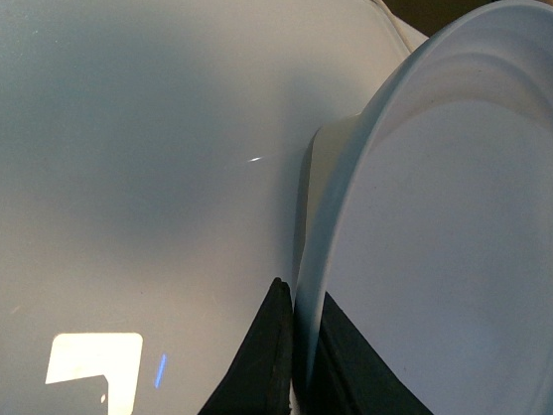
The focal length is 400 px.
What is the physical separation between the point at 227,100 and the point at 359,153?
348 mm

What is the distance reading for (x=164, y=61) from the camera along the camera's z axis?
14.62 inches

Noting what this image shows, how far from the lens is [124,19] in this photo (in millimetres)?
352

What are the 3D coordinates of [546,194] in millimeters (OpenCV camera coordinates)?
(121, -6, 181)

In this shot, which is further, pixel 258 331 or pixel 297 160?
pixel 297 160

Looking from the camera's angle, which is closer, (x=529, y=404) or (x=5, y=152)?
(x=529, y=404)

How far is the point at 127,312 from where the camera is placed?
1.067ft

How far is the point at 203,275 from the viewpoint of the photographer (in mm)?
370

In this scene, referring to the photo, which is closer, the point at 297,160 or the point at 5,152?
the point at 5,152

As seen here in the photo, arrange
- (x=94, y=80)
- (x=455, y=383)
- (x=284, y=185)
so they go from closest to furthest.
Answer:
1. (x=455, y=383)
2. (x=94, y=80)
3. (x=284, y=185)

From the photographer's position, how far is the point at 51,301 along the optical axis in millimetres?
291

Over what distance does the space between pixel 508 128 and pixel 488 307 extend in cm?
7.4

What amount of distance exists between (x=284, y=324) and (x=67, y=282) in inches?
10.87

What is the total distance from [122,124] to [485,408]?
1.057 ft

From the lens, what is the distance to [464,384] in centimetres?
15.9

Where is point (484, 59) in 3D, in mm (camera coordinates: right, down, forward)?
(71, -50, 137)

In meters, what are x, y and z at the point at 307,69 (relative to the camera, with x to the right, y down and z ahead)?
(0.037, -0.168, 0.482)

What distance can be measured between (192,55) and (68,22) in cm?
11.3

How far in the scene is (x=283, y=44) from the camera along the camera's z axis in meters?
0.464

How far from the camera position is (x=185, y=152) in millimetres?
374

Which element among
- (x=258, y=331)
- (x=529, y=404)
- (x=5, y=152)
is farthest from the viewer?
(x=5, y=152)

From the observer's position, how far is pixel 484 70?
141mm

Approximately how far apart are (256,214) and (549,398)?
283 mm
